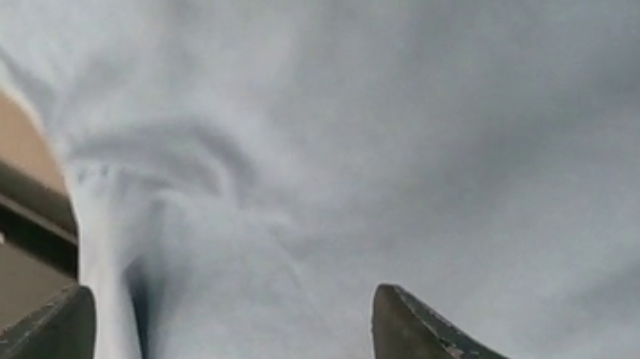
Would the gripper have to move left or right to meet the blue cloth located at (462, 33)? Tell me briefly.
Answer: The blue cloth? right.
how far forward must the claw go to be level with the blue cloth
Answer in mm. Tell me briefly.
Answer: Roughly 65 mm.
